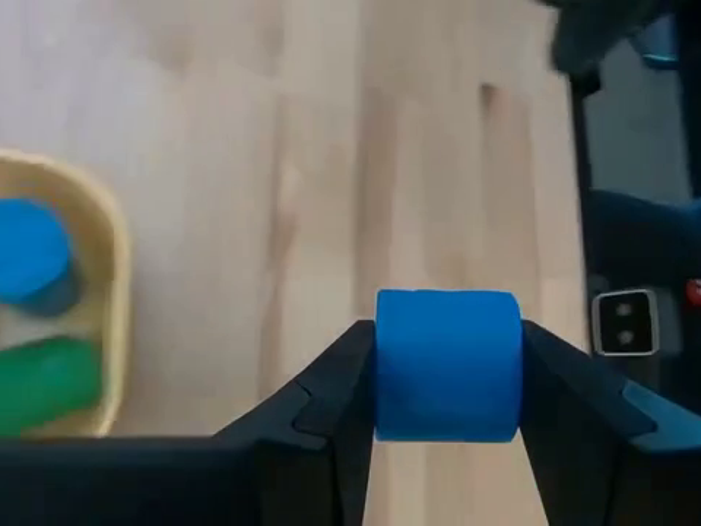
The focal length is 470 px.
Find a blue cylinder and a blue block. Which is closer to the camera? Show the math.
Blue cylinder: pixel (8, 252), depth ≈ 14.0 cm
Blue block: pixel (447, 366), depth ≈ 9.4 cm
Comparison: 9.4 < 14.0
Answer: blue block
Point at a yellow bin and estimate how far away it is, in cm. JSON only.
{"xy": [100, 249], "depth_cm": 18.1}
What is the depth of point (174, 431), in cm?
20.6
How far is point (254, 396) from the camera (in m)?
0.225
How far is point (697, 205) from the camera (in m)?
0.831
